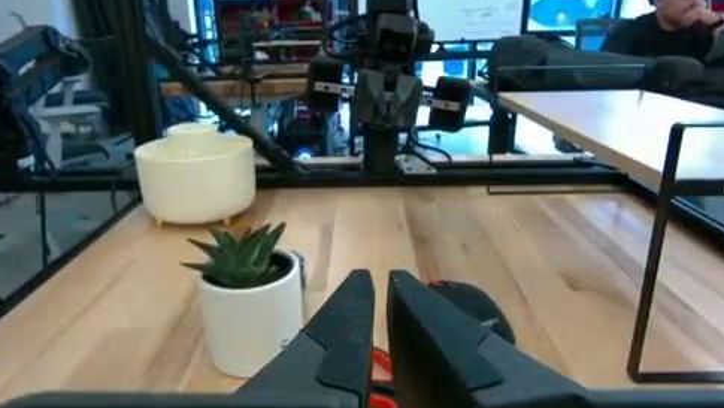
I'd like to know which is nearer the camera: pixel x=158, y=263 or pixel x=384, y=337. pixel x=384, y=337
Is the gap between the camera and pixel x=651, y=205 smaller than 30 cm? no
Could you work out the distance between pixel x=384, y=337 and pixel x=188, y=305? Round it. approximately 18 cm
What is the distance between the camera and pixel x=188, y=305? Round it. approximately 42 cm
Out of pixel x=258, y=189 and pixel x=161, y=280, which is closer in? pixel x=161, y=280
